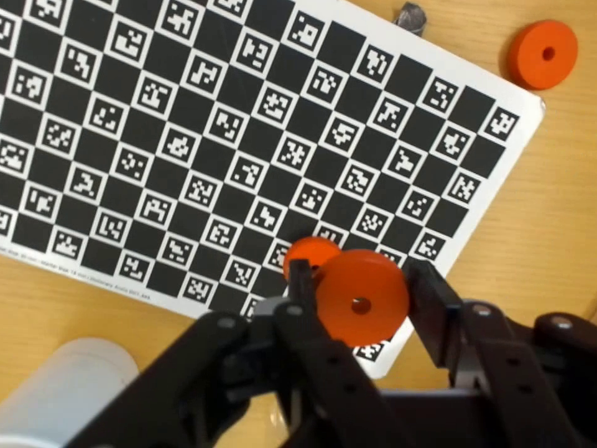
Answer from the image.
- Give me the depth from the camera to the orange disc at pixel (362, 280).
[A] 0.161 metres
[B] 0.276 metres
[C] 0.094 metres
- A
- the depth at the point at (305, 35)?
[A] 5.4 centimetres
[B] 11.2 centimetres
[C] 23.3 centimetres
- C
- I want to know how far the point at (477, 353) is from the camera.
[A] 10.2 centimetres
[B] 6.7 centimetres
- A
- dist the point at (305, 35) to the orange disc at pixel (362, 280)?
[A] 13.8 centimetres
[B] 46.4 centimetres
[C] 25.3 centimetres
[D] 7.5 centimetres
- A
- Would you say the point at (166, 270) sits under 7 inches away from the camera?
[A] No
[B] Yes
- A
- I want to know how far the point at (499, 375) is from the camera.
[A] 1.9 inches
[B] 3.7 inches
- B
